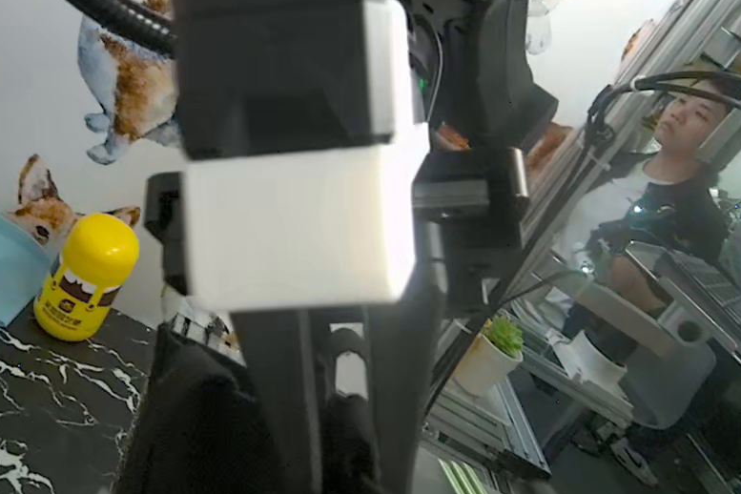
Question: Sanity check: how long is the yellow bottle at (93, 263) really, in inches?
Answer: 5.1 inches

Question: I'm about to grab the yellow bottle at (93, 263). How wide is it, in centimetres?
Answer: 7.0 centimetres

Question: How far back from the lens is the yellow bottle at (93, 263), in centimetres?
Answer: 63.8 centimetres

